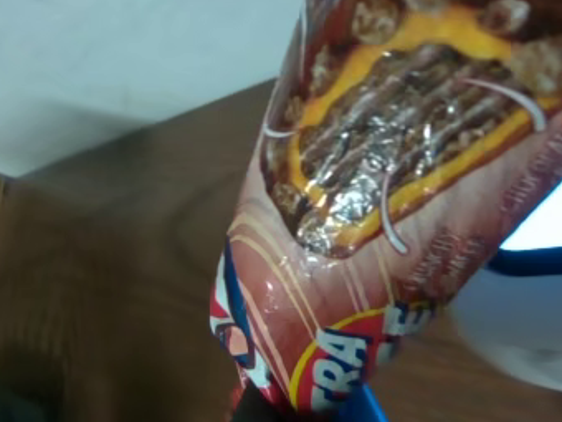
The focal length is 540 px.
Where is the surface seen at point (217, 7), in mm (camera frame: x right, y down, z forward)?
(-35, -112, 294)

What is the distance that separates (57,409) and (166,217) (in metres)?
0.184

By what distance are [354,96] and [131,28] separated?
0.297m

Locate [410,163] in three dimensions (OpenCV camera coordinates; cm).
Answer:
(1.6, -0.6, 6.7)

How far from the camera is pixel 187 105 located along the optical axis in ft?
1.386

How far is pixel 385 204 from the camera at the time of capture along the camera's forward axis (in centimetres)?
6.8

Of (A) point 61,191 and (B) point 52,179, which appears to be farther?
(B) point 52,179

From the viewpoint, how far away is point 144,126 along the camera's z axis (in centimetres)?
48.4

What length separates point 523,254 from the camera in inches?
4.94

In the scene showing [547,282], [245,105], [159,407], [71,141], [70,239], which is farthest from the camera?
[71,141]

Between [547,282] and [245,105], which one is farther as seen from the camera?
[245,105]

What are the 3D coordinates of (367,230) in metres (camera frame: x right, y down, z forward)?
(0.011, 0.003, 0.069)

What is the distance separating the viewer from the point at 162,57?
35.8 centimetres

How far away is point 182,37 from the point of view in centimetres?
33.1

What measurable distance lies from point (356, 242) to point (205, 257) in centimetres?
28.3

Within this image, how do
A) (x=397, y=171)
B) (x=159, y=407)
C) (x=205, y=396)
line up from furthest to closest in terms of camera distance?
(x=159, y=407) → (x=205, y=396) → (x=397, y=171)

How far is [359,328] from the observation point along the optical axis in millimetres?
72

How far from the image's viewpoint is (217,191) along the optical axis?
1.175ft

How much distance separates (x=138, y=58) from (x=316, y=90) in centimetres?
32.4

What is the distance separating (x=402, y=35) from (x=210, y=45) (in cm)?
28.2

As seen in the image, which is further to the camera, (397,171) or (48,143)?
(48,143)

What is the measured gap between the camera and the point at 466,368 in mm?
195

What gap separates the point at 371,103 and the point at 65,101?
453mm
